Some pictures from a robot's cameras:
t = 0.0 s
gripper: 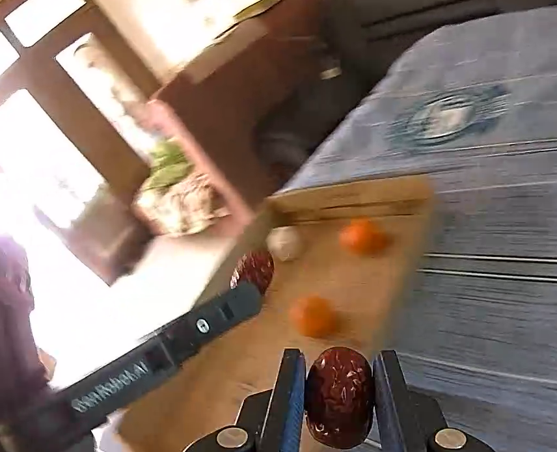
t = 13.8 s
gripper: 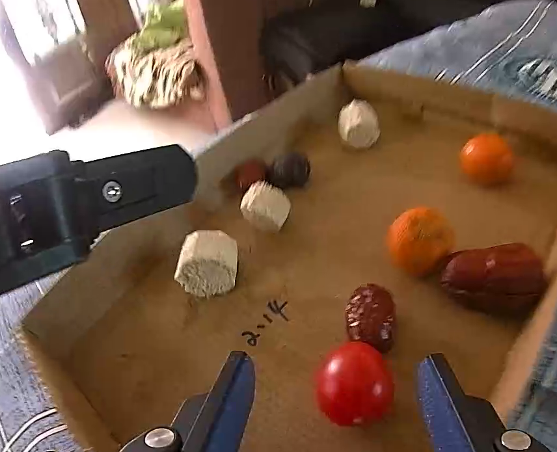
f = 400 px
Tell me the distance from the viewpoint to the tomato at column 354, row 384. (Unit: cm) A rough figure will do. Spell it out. Thirteen centimetres
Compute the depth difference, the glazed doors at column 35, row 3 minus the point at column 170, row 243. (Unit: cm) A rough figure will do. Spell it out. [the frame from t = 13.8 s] Two hundred one centimetres
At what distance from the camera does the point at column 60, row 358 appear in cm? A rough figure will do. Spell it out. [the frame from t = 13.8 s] Twenty centimetres
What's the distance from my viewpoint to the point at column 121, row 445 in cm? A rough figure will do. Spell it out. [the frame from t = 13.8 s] Fifteen centimetres
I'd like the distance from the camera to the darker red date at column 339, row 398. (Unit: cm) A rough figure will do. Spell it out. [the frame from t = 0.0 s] Ten centimetres
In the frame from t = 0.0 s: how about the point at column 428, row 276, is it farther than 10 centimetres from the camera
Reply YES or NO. YES
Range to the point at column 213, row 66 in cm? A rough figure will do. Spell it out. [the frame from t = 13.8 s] One hundred forty-four centimetres
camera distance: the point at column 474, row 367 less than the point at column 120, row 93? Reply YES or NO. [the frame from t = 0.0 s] YES
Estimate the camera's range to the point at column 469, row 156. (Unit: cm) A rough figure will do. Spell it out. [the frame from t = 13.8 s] Twenty-two centimetres
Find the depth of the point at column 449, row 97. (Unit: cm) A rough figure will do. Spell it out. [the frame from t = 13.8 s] Twenty-six centimetres
